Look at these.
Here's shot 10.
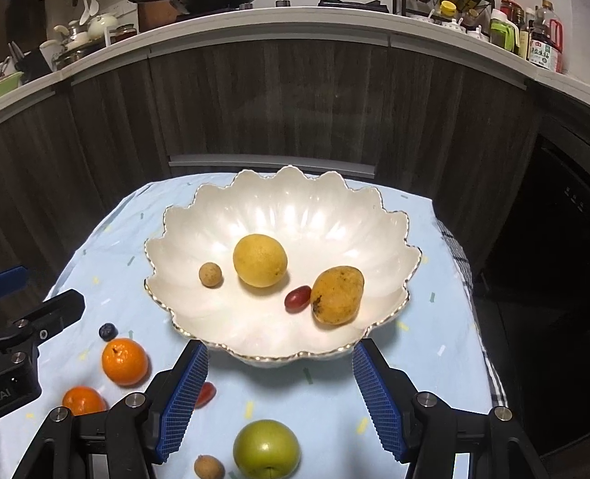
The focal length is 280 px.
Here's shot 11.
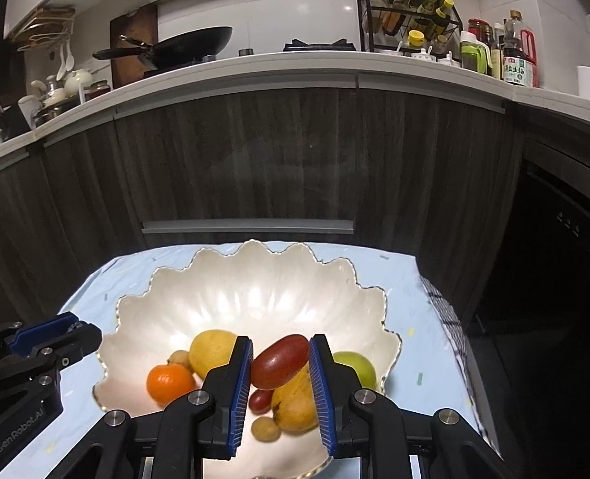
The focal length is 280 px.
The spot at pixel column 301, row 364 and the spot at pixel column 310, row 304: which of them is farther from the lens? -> The farther one is the spot at pixel column 310, row 304.
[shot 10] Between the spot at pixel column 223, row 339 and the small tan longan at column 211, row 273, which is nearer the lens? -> The spot at pixel column 223, row 339, by the look of it.
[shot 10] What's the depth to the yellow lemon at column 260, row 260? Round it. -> Approximately 0.27 m.
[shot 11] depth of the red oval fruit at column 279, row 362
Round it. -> About 0.10 m from the camera.
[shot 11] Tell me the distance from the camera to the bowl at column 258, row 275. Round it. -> That's 0.34 m.
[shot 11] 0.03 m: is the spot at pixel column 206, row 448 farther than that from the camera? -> Yes.
